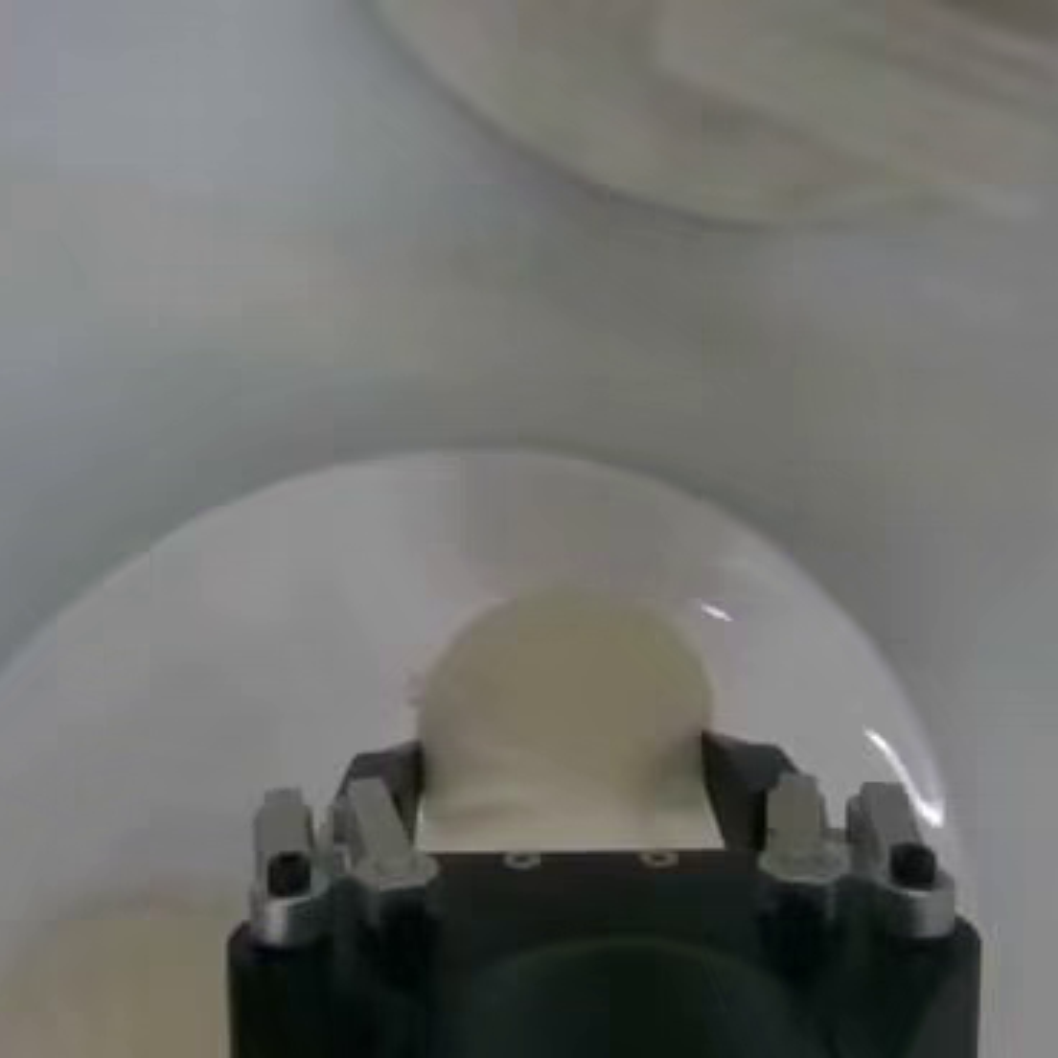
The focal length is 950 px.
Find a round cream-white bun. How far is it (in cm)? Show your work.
Position in the image: (562, 705)
Edges: (418, 720), (711, 720)
Apparent size = 711 − 418 = 293 px
Physical size ≈ 7.0 cm
Depth = focal length × physical size ÷ apparent size = 950 × 7.0 ÷ 293 = 22.7 cm
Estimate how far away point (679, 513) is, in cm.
26.6
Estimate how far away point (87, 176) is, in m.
0.25
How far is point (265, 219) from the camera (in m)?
0.26
